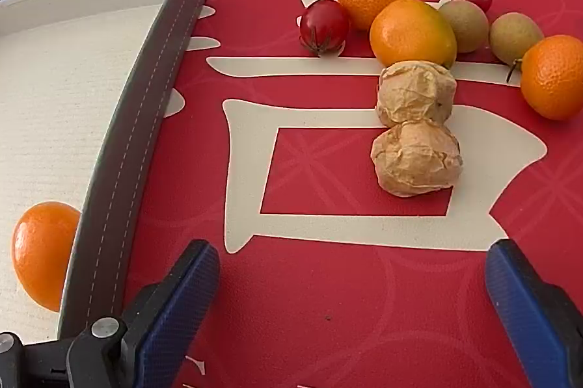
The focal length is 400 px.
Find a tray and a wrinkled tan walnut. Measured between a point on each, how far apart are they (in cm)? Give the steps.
Tray: at (44, 91), depth: about 17.1 cm
Wrinkled tan walnut: at (417, 158), depth: about 12.2 cm
Gap across the image: about 19.1 cm
Depth gap = 17.1 - 12.2 = 4.9 cm
Total distance = sqrt(gap across the image^2 + depth gap^2) = sqrt(19.1^2 + 4.9^2) = 19.7 cm
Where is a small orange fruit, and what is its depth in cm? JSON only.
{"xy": [44, 231], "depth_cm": 9.3}
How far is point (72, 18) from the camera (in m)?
0.210
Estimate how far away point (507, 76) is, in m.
0.174
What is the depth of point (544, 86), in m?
0.139
